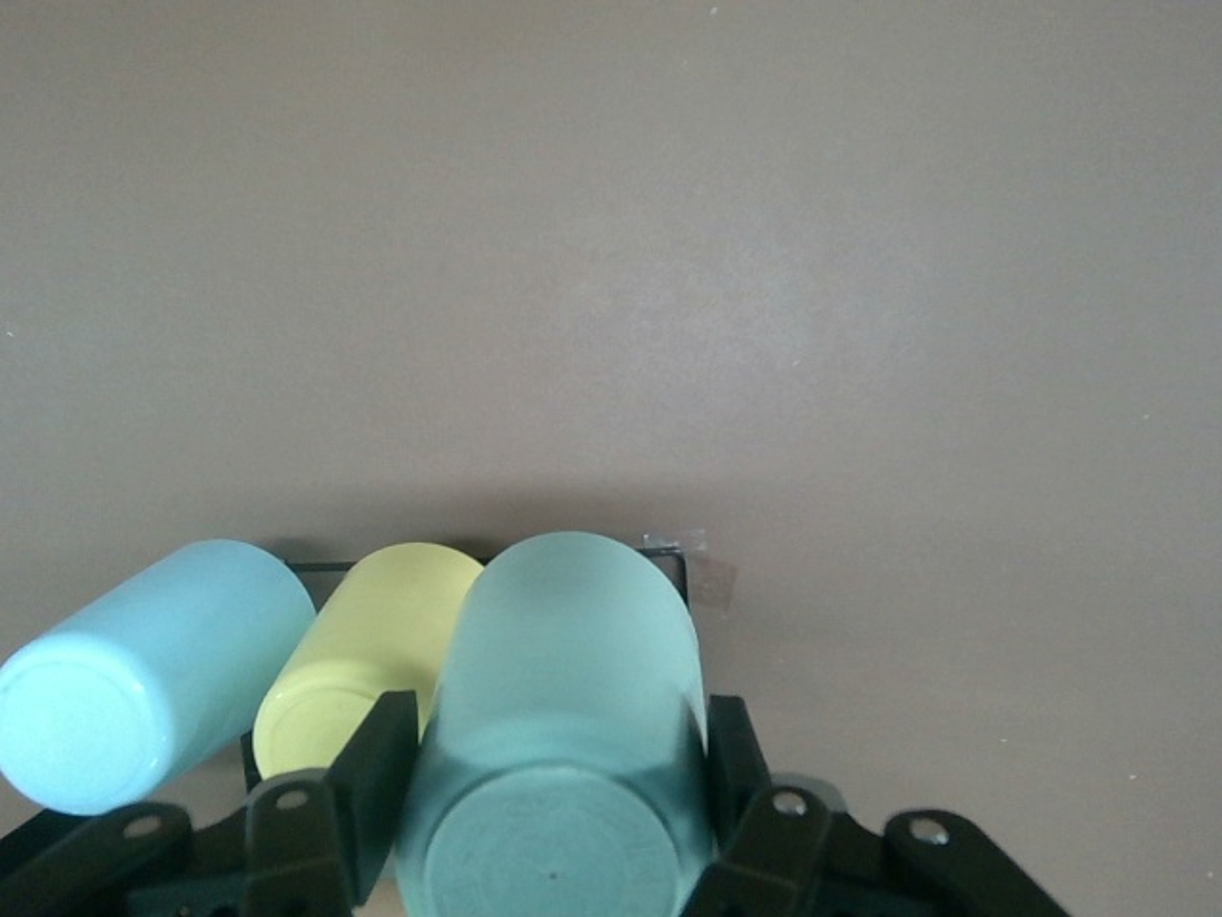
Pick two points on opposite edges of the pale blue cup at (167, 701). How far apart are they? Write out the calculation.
Actual size ≈ 6.3 cm
Edge pixels: (101, 599), (205, 759)
Size in pixels = √((205 − 101)² + (759 − 599)²) = 191 px
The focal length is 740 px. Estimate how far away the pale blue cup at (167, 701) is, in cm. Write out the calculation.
Depth = focal length × actual size ÷ size in pixels = 740 × 6.3 ÷ 191 = 24.4 cm
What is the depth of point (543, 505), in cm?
36.8
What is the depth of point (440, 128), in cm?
35.3
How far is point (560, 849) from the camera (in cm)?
12.9
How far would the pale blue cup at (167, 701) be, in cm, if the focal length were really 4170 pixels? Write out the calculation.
Depth = focal length × actual size ÷ size in pixels = 4170 × 6.3 ÷ 191 = 137.5 cm
